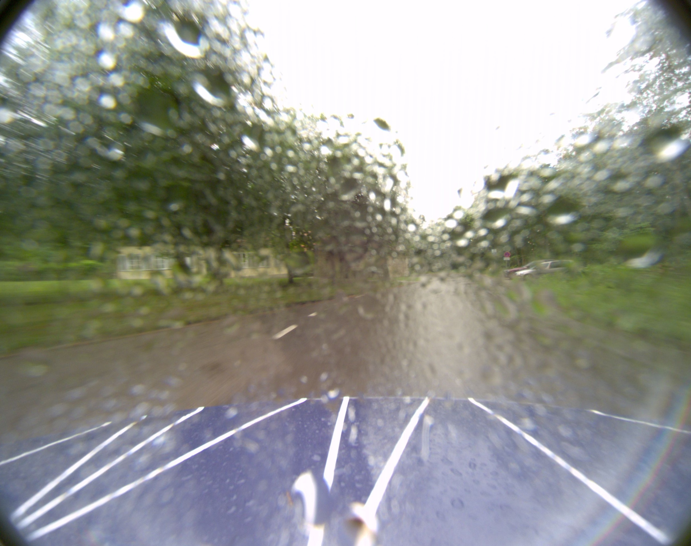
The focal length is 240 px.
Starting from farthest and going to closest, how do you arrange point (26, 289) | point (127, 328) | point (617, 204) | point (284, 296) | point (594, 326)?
point (617, 204) → point (26, 289) → point (284, 296) → point (127, 328) → point (594, 326)

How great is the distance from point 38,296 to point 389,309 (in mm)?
17467

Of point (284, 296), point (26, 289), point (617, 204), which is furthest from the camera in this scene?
point (617, 204)

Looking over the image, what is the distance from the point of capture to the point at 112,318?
7.42 metres

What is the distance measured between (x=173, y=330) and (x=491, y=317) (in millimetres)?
10786

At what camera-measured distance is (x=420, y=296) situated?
1514 cm

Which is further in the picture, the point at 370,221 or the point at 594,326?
the point at 370,221

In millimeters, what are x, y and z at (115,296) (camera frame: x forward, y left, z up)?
(12739, 12153, -1105)

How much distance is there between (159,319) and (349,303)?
25.8 ft

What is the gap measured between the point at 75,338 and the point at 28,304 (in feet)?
22.4

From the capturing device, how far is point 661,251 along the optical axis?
23881 millimetres

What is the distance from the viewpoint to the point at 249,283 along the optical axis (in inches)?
859

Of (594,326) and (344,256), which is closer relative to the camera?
(594,326)

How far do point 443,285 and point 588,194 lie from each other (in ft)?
85.7

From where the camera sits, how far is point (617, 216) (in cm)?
2362

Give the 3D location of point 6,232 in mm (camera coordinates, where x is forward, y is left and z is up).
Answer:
(11193, 15716, 2014)

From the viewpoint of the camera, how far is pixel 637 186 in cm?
2713

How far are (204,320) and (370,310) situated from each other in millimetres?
6487

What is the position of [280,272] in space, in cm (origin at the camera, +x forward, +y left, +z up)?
(3054, 831, 38)

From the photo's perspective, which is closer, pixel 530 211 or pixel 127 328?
pixel 127 328

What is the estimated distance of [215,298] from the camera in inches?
438

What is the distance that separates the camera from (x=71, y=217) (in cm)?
1022

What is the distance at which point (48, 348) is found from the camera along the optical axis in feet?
19.4
